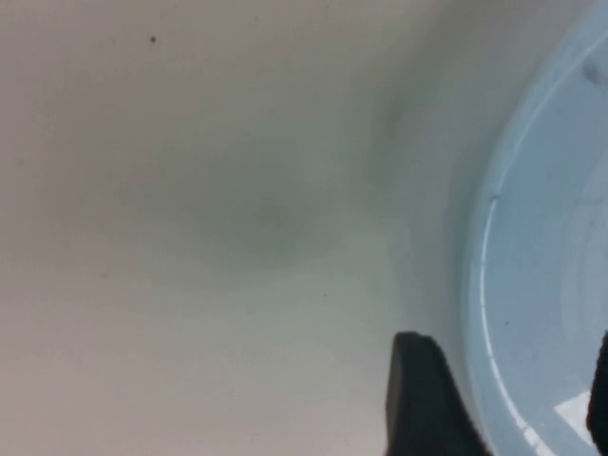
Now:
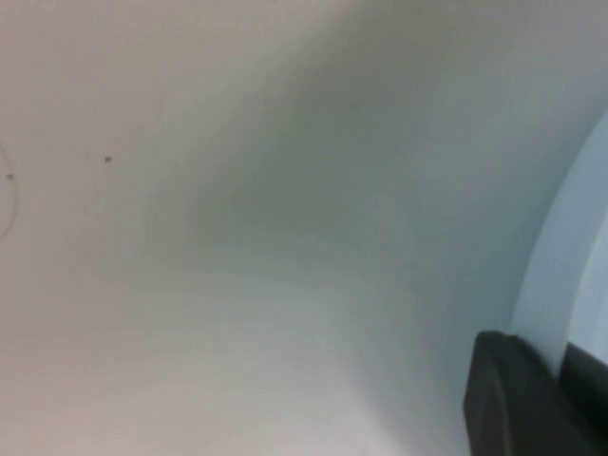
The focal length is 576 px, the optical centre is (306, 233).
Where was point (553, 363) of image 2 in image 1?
on the gripper
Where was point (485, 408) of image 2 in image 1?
on the gripper
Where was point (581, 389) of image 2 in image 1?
on the gripper
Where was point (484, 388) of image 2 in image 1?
on the gripper
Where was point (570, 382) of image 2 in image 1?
on the gripper
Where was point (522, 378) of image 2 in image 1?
on the gripper
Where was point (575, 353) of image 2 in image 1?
on the gripper
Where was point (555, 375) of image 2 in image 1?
on the gripper
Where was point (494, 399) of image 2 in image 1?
on the gripper
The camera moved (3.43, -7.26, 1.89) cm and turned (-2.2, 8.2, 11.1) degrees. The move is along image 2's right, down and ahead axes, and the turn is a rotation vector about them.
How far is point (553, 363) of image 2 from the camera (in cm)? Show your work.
Same point in image 1: it moves with the camera, so can't triangulate
Depth by eye: about 10.3 cm
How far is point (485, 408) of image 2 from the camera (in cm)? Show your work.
Same point in image 1: it moves with the camera, so can't triangulate
Depth by eye: about 10.5 cm
